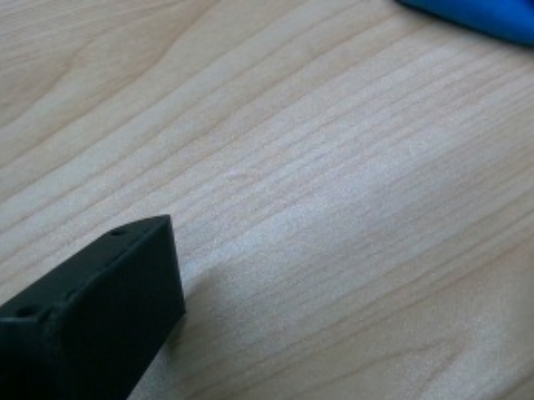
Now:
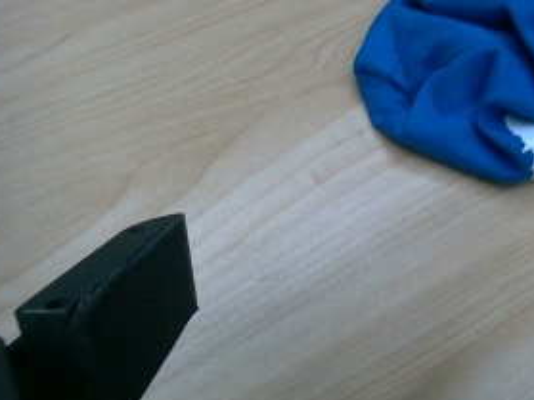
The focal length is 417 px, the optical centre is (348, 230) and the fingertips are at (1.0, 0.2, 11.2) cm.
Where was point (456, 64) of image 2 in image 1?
out of view
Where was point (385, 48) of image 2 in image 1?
out of view
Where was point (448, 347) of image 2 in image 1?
[488, 248]
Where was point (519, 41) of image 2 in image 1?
out of view
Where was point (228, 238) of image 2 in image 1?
[199, 123]
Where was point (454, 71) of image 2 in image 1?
out of view
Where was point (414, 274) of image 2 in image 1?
[441, 160]
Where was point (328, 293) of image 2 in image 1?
[330, 184]
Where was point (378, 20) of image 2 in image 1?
out of view
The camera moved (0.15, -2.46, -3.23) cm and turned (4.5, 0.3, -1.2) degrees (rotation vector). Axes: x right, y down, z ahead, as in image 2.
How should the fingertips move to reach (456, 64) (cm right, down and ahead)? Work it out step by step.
In image 1: out of view, so can't triangulate
Depth by eye ≈ 15.7 cm
Right of the camera = (x − centre x) × depth / focal length = (456 − 348) × 15.7 / 417 = 4.1 cm
Down from the camera = (y − centre y) × depth / focal length = (64 − 230) × 15.7 / 417 = -6.2 cm
From the fingertips = (right, down, depth) − fingertips = (4.1, -6.2, 15.7) − (1.0, 0.2, 11.2) = (3.1, -6.4, 4.5) cm
Between the fingers? no
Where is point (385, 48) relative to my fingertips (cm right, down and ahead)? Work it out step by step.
In image 1: out of view, so can't triangulate
Depth by eye ≈ 17.6 cm
Right of the camera = (x − centre x) × depth / focal length = (385 − 348) × 17.6 / 417 = 1.6 cm
Down from the camera = (y − centre y) × depth / focal length = (48 − 230) × 17.6 / 417 = -7.7 cm
From the fingertips = (right, down, depth) − fingertips = (1.6, -7.7, 17.6) − (1.0, 0.2, 11.2) = (0.6, -7.9, 6.4) cm
Between the fingers? no
